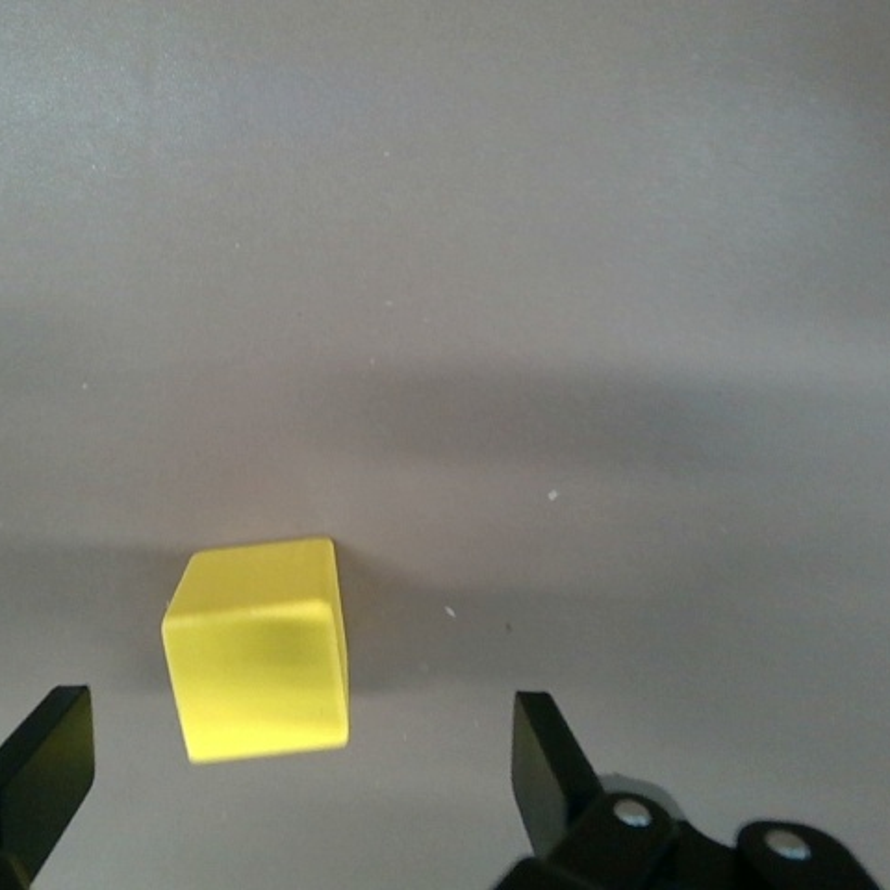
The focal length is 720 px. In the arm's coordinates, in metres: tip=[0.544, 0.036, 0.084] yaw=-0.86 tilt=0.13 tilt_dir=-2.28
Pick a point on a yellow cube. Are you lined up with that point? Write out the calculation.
Yellow cube: pixel (254, 648)
Where the gripper would land: (314, 621)
Gap right in the picture ≈ -0.017 m
Gap up in the picture ≈ -0.009 m
Picture right, in the arm's axes = (cos(yaw), sin(yaw)) = (cos(-0.86), sin(-0.86)) = (0.652, -0.758)
Picture up, in the arm's axes = (-sin(yaw), cos(yaw)) = (0.758, 0.652)
Move = gap right * picture right + gap up * picture up = -0.017 * (0.652, -0.758) + (-0.009) * (0.758, 0.652) = (-0.018, 0.007) m
Target = tip + move = (0.544, 0.036) + (-0.018, 0.007) = (0.526, 0.043) m
Distance to move = sqrt((-0.018)^2 + 0.007^2) = 0.019 m
Lined up (within 0.02 m)? 0.019 < 0.02, so yes
